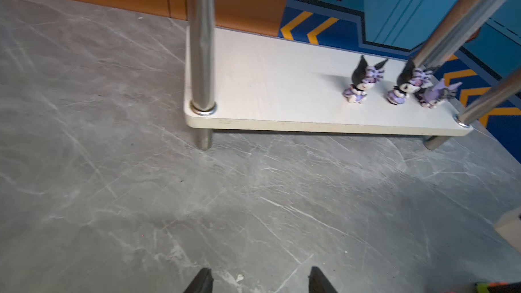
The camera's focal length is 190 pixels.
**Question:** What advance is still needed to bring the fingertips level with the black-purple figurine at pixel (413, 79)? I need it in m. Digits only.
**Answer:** 0.25

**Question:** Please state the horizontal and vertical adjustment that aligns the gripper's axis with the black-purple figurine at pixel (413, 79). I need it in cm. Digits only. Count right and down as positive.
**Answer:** 23, -7

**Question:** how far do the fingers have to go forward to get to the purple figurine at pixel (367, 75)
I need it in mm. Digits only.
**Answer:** 228

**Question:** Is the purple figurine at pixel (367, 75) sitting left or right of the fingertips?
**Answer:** right

